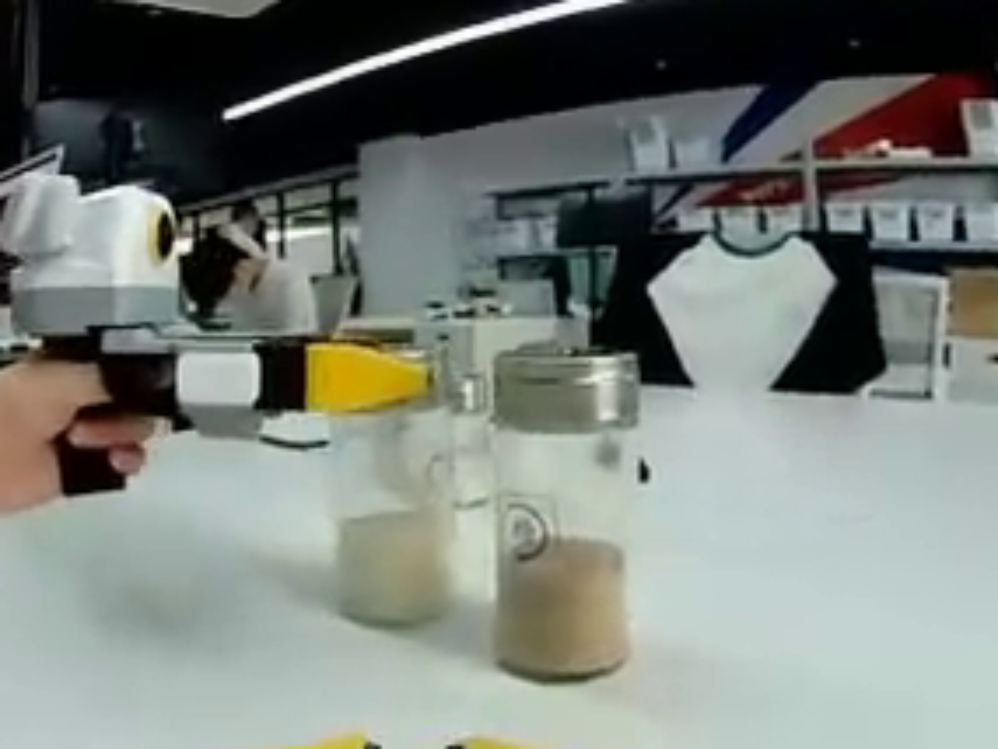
Judging by eye, the small jar seen at (565, 407) is 250 mm from the camera.
The small jar seen at (565, 407) measures 48 mm across.
